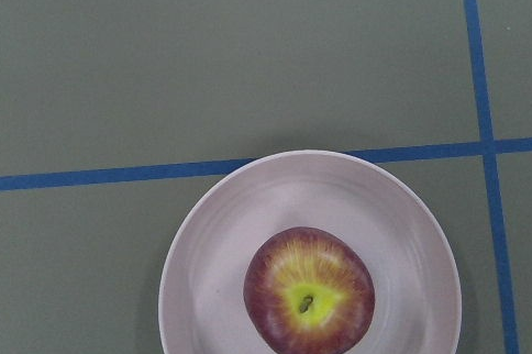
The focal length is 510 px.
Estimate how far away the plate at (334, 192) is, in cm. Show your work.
Real span: about 19.3 cm
Edges: (164, 266), (455, 266)
Apparent span = 455 - 164 = 291 px
Depth = focal length * real span / apparent span = 510 * 19.3 / 291 = 33.8 cm
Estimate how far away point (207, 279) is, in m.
0.355
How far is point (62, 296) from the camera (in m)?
0.354
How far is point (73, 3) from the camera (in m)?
0.374
